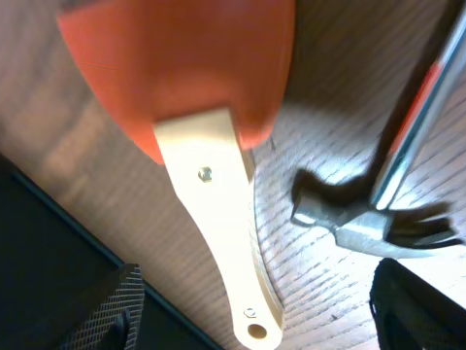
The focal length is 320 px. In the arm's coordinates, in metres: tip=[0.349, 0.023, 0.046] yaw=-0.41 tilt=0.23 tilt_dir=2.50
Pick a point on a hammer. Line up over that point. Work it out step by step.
Hammer: pixel (377, 231)
Where the gripper would land: (268, 202)
Error right in the image ≈ 0.047 m
Error up in the image ≈ -0.003 m
Image right, in the arm's axes = (cos(yaw), sin(yaw)) = (cos(-0.41), sin(-0.41)) = (0.917, -0.399)
Image up, in the arm's axes = (-sin(yaw), cos(yaw)) = (0.399, 0.917)
Move = error right · image right + error up · image up = 0.047 · (0.917, -0.399) + (-0.003) · (0.399, 0.917) = (0.042, -0.022) m
Goal = tip + move = (0.349, 0.023) + (0.042, -0.022) = (0.391, 0.001) m
Distance to move = √(0.042² + (-0.022)²) = 0.047 m
Lined up already (within 0.02 m)? 0.047 ≥ 0.02, so no
